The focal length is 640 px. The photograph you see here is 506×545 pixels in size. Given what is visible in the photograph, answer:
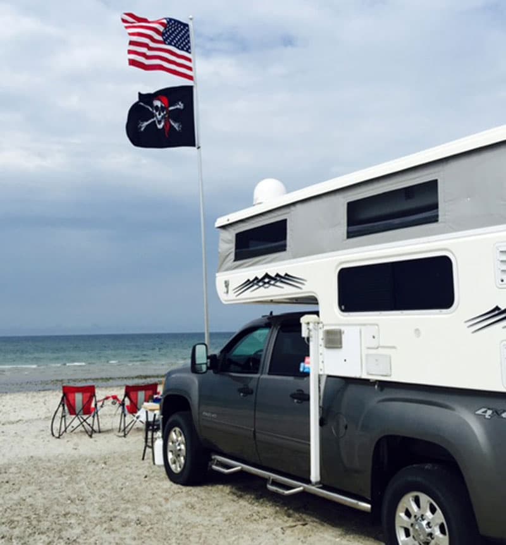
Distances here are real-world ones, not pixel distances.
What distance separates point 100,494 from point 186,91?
6328mm

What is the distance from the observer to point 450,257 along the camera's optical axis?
155 inches

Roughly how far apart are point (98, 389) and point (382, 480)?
711 inches

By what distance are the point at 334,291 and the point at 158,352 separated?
55.8 m

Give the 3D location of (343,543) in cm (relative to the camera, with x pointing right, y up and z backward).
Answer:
(68, -204, -481)

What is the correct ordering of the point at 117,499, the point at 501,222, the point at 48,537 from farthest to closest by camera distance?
the point at 117,499 → the point at 48,537 → the point at 501,222

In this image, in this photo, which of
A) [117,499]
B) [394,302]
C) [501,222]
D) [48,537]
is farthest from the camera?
[117,499]

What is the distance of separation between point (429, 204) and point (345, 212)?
0.77 meters

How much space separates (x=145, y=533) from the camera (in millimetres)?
5191

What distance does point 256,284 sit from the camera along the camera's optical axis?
18.9ft

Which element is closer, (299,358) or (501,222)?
(501,222)

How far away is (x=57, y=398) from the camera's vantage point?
1772 centimetres

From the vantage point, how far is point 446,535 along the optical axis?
3748 millimetres

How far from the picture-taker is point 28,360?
4812 centimetres

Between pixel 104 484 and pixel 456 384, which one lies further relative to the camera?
pixel 104 484

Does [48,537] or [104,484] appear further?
[104,484]

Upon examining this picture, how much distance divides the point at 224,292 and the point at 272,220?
1029mm

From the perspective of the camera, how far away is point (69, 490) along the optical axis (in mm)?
6660

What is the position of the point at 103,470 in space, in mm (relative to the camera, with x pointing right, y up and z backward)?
(-1768, -2344, -7566)

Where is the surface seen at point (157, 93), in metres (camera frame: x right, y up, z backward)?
(-1.50, 2.80, -10.02)

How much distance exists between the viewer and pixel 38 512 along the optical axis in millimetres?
5852

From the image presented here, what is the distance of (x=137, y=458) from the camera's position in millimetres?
8234

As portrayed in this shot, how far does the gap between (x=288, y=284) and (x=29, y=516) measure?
10.3 ft
